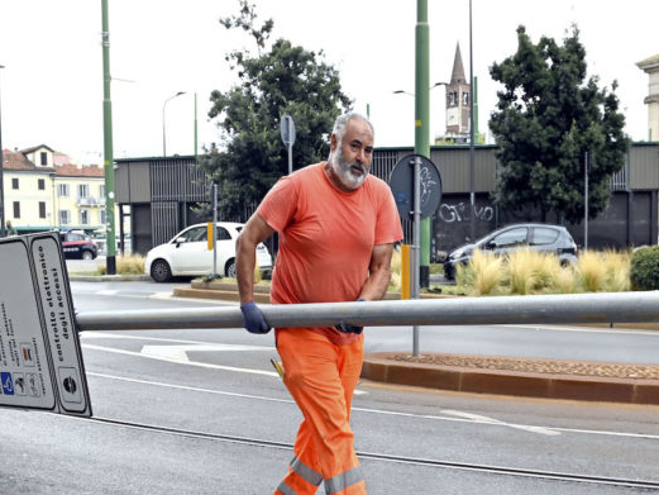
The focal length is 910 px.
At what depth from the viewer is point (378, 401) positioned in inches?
309

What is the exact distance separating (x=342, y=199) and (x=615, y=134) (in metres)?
26.1

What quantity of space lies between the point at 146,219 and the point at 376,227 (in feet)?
106

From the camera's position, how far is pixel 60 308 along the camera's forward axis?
4.52 m

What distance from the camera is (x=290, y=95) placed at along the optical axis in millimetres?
27270

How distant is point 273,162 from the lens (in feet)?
88.6

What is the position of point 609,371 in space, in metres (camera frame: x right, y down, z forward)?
(2.58, 1.15, 8.48)

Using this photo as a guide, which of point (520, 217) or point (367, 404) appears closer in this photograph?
point (367, 404)

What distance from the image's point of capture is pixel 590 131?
27.4m

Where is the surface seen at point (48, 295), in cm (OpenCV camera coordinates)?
(-143, 24, 456)

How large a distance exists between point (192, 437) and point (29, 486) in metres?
1.43

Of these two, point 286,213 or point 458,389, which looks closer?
point 286,213

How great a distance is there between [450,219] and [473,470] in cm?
2726

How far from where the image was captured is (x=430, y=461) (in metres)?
5.63

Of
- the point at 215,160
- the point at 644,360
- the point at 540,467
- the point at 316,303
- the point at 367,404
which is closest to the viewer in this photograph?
the point at 316,303

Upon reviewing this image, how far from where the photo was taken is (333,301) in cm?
411

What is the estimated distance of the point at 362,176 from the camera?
408 cm

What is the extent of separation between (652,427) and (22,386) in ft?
15.1

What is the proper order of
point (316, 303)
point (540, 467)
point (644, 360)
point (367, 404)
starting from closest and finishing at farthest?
point (316, 303) < point (540, 467) < point (367, 404) < point (644, 360)

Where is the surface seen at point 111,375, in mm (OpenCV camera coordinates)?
(-2189, 1285, 9025)

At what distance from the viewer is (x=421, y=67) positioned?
15727 millimetres

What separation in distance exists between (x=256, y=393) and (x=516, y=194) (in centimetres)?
2212

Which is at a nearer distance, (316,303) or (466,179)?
(316,303)
